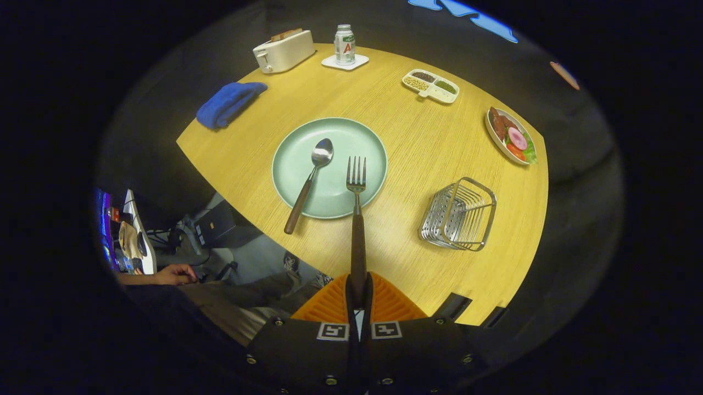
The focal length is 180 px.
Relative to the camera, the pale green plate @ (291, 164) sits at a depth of 32.2 cm.
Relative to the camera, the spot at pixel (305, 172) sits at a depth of 32.1 cm.
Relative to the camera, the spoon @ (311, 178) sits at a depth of 29.4 cm.
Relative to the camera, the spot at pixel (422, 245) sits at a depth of 29.6 cm.
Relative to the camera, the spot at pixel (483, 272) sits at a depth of 27.3 cm.
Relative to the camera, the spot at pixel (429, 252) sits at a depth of 29.2 cm.
